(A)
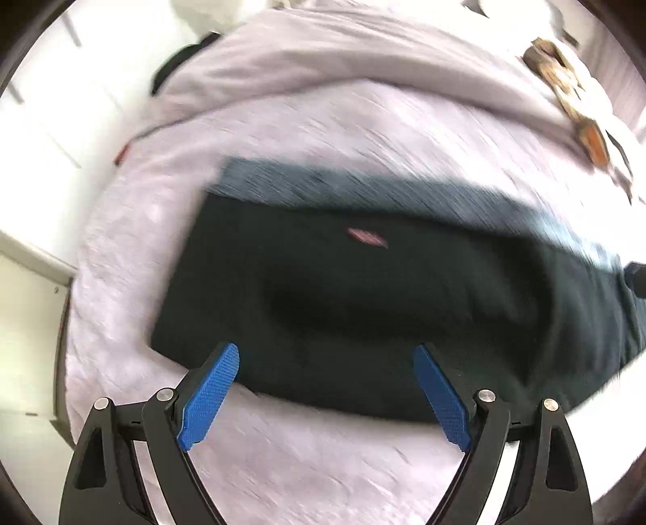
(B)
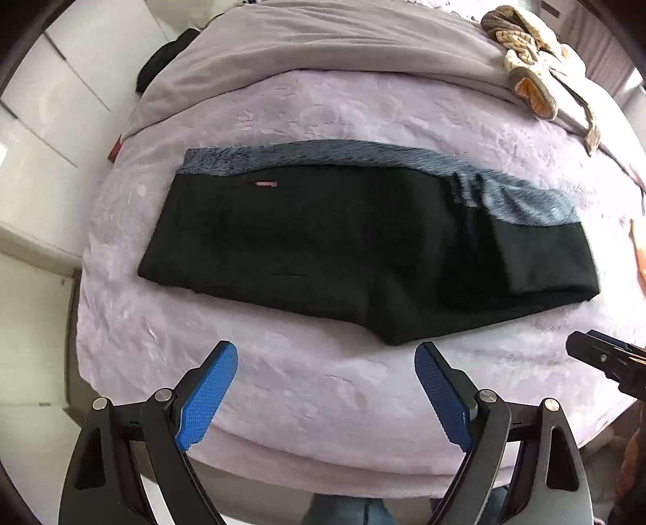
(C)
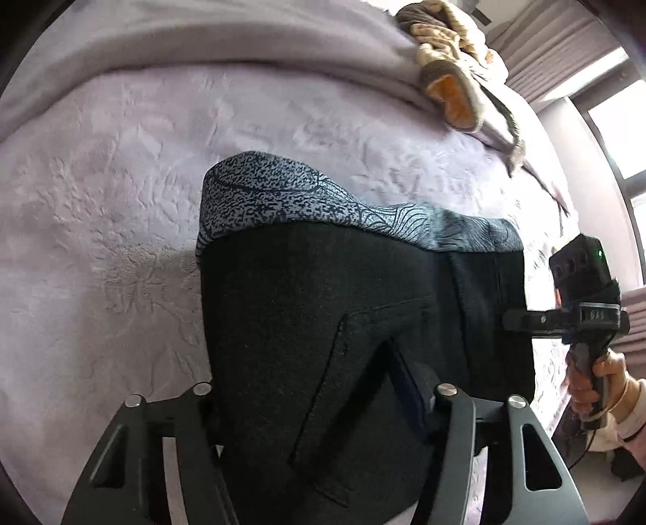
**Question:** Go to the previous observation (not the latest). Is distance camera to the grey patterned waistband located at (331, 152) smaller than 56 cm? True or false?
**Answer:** True.

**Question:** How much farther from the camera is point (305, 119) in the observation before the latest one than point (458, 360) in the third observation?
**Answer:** 14.5 cm.

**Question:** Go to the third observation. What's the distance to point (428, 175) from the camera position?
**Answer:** 22.4 cm.

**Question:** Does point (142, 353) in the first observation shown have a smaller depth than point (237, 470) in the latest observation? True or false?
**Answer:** False.

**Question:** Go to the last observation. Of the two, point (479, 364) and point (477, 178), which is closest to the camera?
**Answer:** Point (479, 364).

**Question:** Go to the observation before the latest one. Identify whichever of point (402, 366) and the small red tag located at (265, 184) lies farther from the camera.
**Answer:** The small red tag located at (265, 184).

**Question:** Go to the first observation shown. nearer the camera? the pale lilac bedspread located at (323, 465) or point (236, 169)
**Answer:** The pale lilac bedspread located at (323, 465).

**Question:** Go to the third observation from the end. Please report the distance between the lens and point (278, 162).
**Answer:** 17.5 cm.

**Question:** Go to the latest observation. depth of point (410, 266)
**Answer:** 13.6 cm.

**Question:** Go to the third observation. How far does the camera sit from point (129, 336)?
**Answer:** 11.0 cm.

